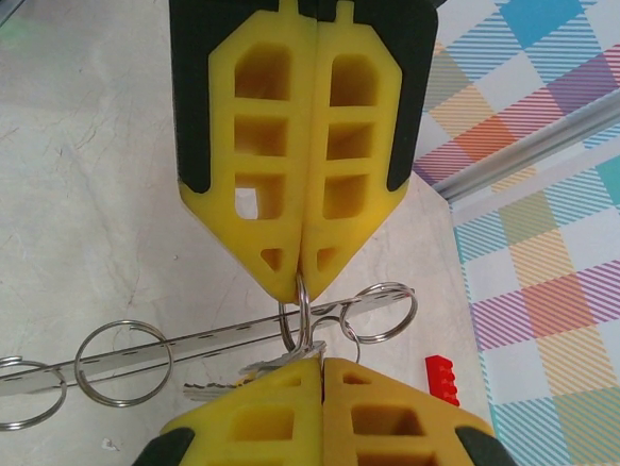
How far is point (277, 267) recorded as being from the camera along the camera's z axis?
9.7 cm

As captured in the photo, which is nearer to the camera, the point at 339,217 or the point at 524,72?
the point at 339,217

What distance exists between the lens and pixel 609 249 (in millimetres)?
632

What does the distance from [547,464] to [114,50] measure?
28.65 inches

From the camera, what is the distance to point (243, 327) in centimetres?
35.1

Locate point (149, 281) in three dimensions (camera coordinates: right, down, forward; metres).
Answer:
(-0.119, 0.036, 0.311)

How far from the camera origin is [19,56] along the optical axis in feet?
1.011

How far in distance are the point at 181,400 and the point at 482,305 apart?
60.1cm

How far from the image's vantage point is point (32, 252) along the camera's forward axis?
0.860 ft

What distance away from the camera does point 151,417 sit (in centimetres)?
27.4

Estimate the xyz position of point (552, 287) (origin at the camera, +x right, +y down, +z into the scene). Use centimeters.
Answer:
(39.3, 8.9, 66.9)

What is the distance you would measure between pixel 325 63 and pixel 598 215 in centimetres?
74.6

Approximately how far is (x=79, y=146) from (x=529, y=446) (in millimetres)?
678

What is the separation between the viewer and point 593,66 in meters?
0.655

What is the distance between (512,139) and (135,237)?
0.723m

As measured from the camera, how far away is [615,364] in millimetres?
567

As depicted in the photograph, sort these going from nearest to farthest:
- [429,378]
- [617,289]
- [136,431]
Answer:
[136,431]
[429,378]
[617,289]

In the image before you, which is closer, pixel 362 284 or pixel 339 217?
pixel 339 217

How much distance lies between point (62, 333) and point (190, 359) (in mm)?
89

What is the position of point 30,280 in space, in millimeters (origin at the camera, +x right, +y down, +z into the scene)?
(-170, 29, 255)

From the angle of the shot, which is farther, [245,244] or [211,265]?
[211,265]

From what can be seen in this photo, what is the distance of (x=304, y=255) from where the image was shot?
97 millimetres

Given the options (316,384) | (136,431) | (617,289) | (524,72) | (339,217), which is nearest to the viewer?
(316,384)
